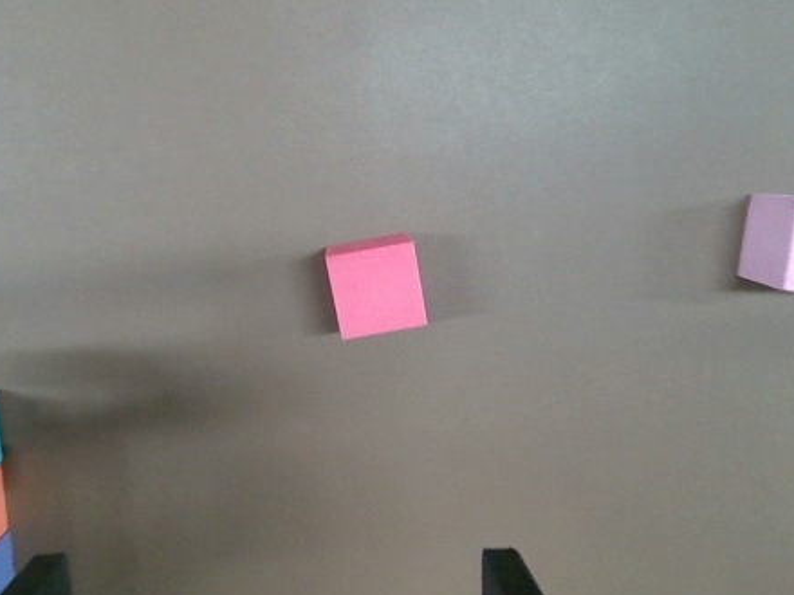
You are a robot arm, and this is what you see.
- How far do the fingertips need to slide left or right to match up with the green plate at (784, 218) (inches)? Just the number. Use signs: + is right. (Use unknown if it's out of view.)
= unknown
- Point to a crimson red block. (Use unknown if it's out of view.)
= (374, 287)
